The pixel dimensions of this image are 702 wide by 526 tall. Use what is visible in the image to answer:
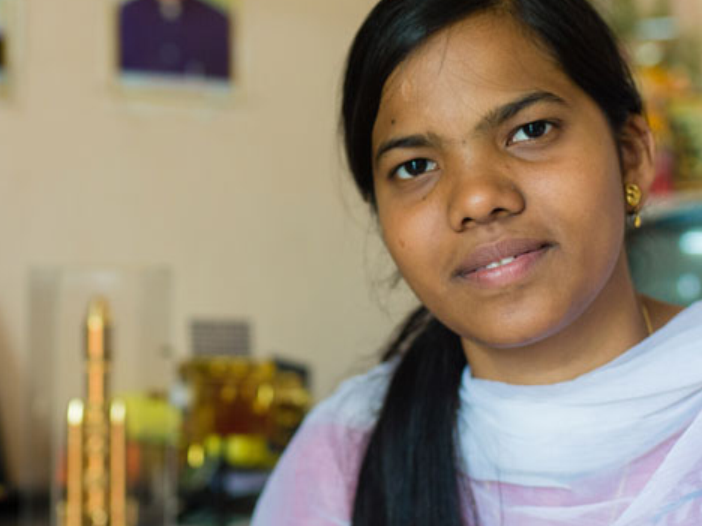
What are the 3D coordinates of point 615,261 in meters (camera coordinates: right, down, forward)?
(0.24, 0.00, 1.19)

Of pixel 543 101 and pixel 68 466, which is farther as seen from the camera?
pixel 68 466

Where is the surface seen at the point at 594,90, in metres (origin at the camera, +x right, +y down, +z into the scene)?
(0.23, -0.16, 1.20)

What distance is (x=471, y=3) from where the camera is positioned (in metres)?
1.18

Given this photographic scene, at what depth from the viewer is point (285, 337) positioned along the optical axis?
2.73 m

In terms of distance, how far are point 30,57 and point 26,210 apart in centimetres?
28

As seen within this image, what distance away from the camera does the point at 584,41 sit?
1201mm

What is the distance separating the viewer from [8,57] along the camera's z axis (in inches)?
90.3

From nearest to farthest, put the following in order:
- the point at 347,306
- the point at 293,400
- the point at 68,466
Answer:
1. the point at 68,466
2. the point at 293,400
3. the point at 347,306

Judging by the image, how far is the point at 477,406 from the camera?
49.8 inches

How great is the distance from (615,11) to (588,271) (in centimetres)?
227

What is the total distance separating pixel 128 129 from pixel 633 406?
1528 mm

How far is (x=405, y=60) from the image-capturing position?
1190mm

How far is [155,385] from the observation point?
1984 millimetres

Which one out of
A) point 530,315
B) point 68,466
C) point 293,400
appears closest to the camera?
point 530,315

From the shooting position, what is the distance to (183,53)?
256 cm

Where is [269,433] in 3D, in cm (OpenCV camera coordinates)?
(-14, 29, 219)

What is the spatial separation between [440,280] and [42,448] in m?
1.06

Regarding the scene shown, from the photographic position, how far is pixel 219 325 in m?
2.23

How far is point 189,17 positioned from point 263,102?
0.81 feet

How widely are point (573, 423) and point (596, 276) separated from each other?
0.14m

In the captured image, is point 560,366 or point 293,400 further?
point 293,400

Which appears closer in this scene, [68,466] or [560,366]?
[560,366]
